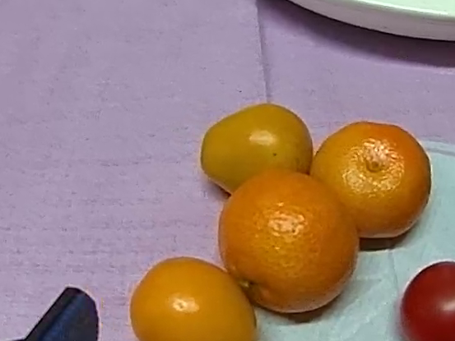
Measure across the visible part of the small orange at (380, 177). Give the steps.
True span ≈ 4.2 cm
Edges: (341, 128), (415, 221)
Span in the image = √((415 - 341)² + (221 - 128)²) = 119 px
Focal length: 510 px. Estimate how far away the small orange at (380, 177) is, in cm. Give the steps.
Distance = focal length × true span / span in the image = 510 × 4.2 / 119 = 18.0 cm
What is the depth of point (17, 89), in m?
0.24
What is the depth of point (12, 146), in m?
0.21
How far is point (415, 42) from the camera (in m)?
0.27
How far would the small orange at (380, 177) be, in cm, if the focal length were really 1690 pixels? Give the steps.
Distance = focal length × true span / span in the image = 1690 × 4.2 / 119 = 59.6 cm
